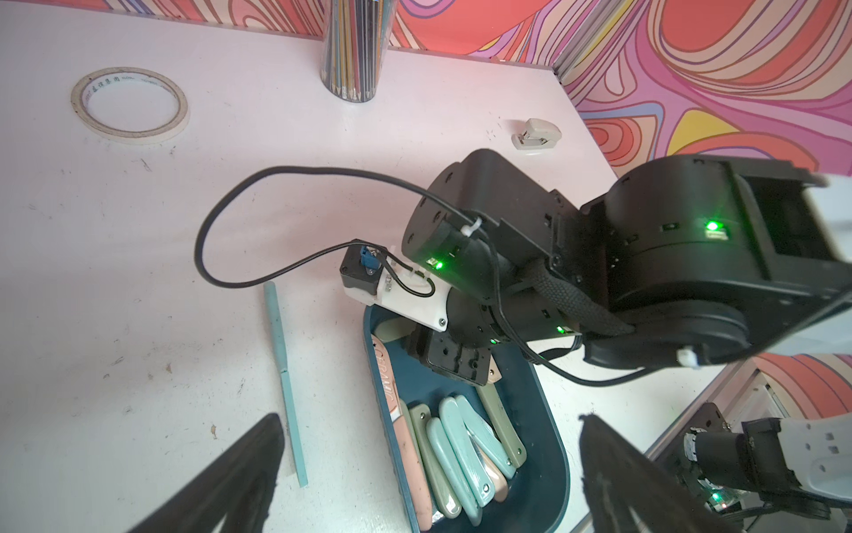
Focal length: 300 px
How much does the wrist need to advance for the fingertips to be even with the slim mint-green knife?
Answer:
13.4 cm
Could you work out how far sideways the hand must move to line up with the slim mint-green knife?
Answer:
left 13.0 cm
